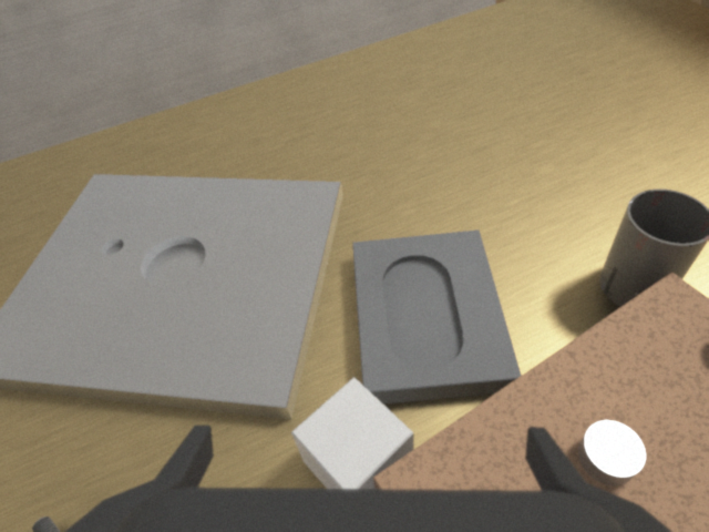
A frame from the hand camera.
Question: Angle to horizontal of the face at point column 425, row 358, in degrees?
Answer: 0

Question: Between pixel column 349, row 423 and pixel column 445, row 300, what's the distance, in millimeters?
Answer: 100

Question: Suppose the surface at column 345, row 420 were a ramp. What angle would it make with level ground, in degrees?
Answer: 0

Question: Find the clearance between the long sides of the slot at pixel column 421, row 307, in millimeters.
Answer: 39

